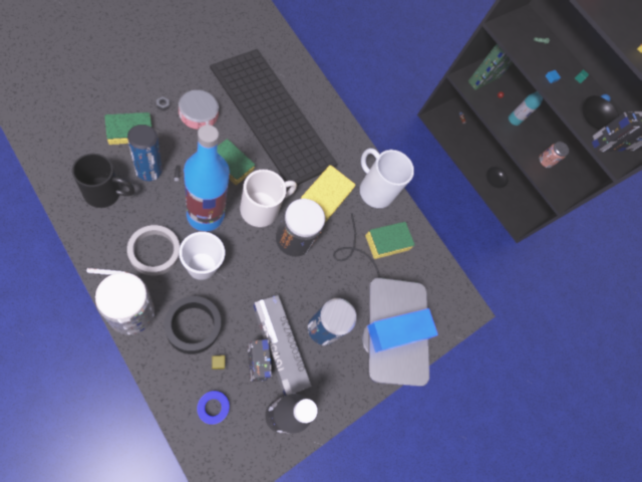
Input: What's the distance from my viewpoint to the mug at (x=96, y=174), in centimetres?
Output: 95.9
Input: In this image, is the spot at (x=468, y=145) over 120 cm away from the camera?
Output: yes
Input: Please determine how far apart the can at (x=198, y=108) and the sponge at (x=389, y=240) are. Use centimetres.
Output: 50.7
